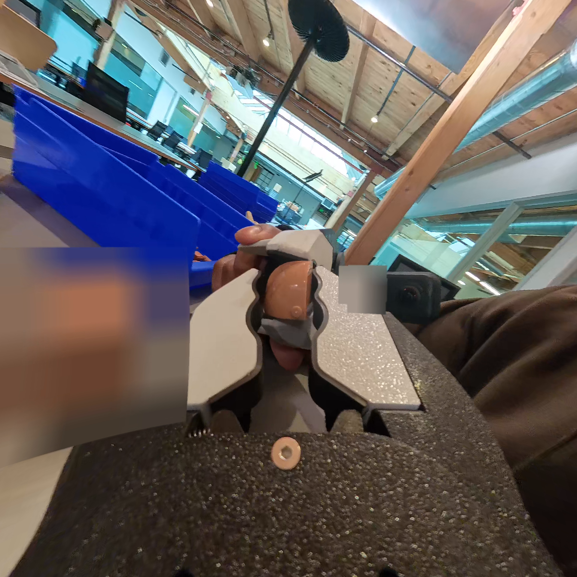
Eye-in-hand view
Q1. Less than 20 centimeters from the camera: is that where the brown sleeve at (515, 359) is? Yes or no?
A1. No.

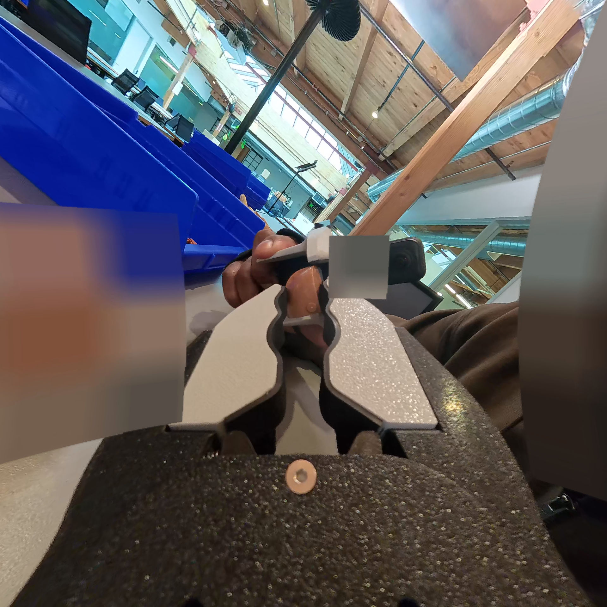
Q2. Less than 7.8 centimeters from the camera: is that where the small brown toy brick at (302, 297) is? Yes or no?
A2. No.

